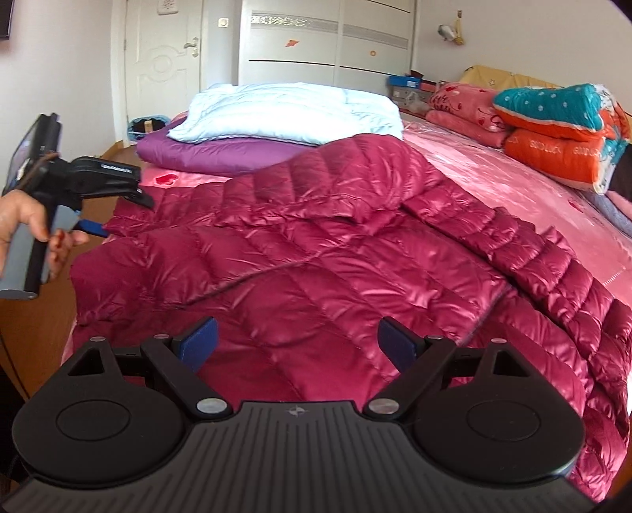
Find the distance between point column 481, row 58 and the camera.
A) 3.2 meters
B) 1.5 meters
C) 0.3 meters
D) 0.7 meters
B)
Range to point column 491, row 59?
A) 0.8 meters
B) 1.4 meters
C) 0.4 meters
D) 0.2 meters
B)
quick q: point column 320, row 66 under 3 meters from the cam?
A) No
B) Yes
B)
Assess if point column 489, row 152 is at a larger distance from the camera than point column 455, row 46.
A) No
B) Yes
A)
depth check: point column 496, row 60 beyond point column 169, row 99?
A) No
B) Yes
A)
